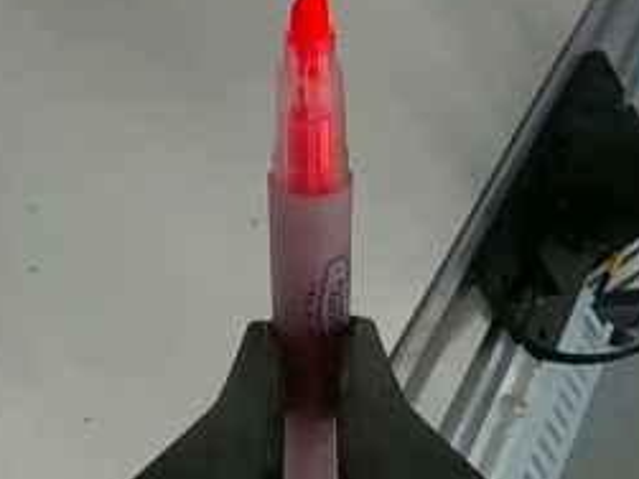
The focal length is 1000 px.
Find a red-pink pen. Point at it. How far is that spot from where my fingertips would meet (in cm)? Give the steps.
Where the fingertips would meet: pixel (311, 343), depth ≈ 14.9 cm
Red-pink pen: pixel (311, 182), depth ≈ 12.4 cm
Ahead = object depth − fingertip depth = 12.4 − 14.9 = -2.5 cm
Right of the fingertips ≈ 0.0 cm
Down from the fingertips ≈ -2.3 cm
Distance = √(ahead² + right² + down²) = √((-2.5)² + 0.0² + (-2.3)²) = 3.4 cm
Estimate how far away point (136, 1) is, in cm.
37.2
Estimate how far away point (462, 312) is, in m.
0.48
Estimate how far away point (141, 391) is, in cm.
34.7
